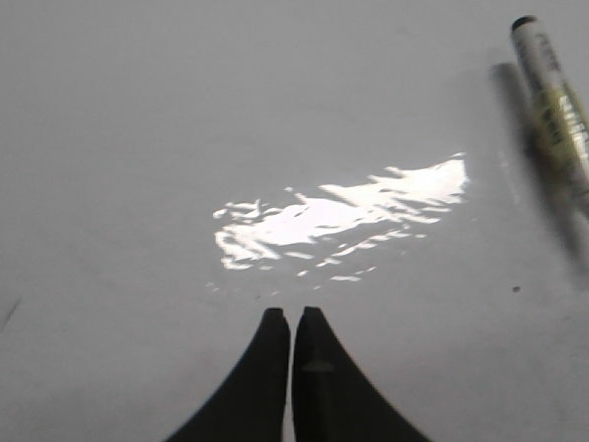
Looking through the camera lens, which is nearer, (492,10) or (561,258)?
(561,258)

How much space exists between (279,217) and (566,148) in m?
0.128

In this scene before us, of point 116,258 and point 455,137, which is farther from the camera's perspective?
point 455,137

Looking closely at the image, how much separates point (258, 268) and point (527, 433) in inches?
4.47

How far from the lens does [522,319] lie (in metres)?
0.195

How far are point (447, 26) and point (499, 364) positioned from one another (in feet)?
0.584

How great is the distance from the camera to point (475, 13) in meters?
0.271

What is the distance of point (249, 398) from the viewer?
7.7 centimetres

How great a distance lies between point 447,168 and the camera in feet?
0.744

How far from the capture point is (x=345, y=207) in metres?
0.217

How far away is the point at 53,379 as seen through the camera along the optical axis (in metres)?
0.180

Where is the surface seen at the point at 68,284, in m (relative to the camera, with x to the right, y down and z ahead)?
(-0.089, 0.025, 0.196)

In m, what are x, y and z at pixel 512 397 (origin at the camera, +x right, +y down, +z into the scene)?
(0.079, 0.064, 0.182)

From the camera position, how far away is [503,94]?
24.8cm

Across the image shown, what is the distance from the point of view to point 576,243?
21.1 centimetres

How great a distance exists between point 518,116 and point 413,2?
0.291ft

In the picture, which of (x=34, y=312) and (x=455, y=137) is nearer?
(x=34, y=312)

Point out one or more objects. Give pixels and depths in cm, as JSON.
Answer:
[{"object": "whiteboard", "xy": [123, 135], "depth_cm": 22.5}, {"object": "marker", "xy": [562, 124], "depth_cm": 21.8}]
